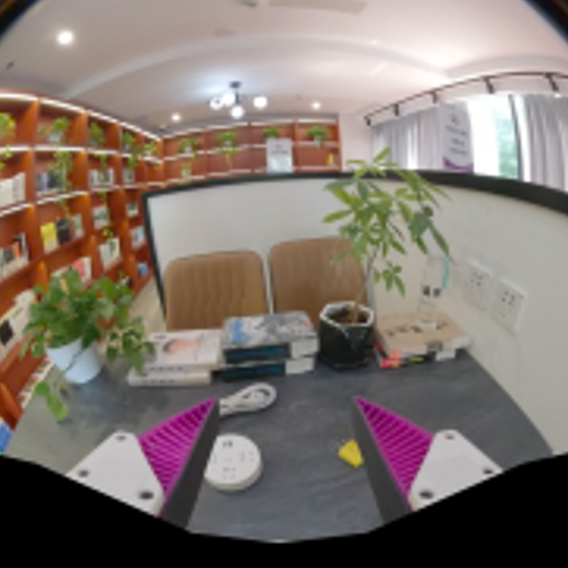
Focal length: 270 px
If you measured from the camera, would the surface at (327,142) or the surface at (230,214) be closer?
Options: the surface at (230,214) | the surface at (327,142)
the surface at (230,214)
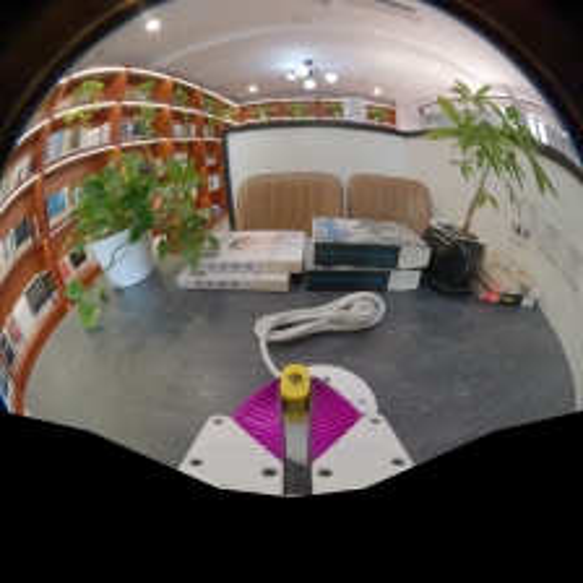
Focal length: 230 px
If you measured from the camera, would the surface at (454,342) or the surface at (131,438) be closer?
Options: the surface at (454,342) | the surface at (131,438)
the surface at (131,438)
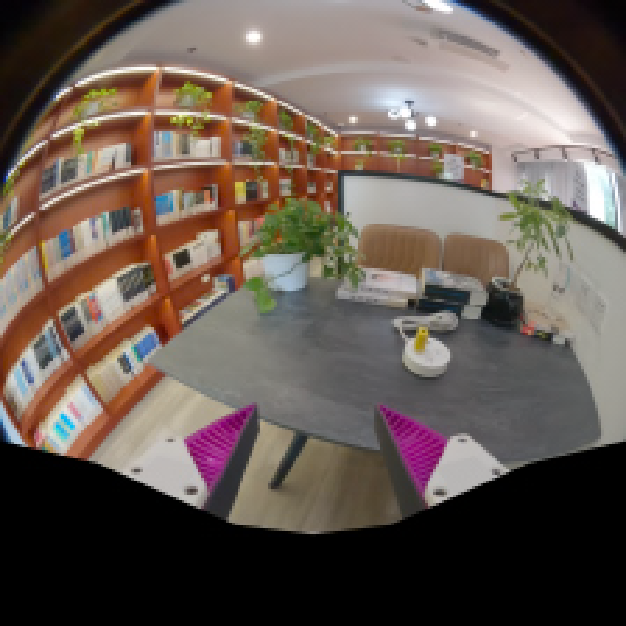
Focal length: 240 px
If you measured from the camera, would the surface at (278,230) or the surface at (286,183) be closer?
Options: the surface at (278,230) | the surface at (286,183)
the surface at (278,230)
